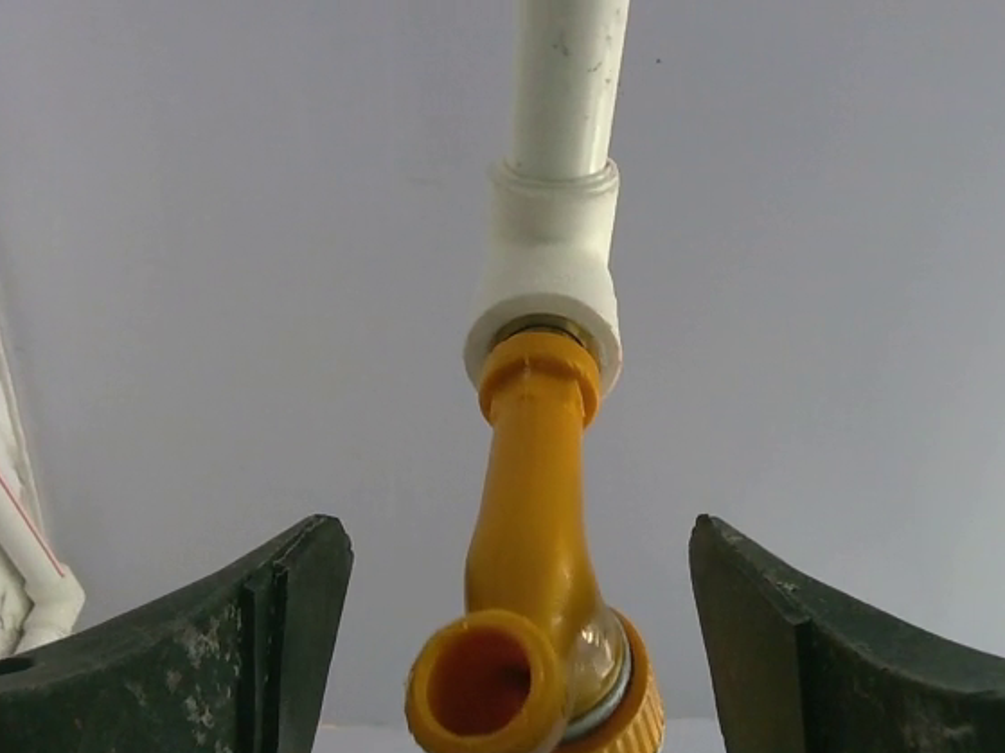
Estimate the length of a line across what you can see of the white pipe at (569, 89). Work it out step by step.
True size: about 2.2 cm
Endpoints: (517, 86), (616, 92)
Size in the image = sqrt((616 - 517)^2 + (92 - 86)^2) = 99 px
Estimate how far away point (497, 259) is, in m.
0.174
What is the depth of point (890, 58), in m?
0.507
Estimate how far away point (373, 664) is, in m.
0.685
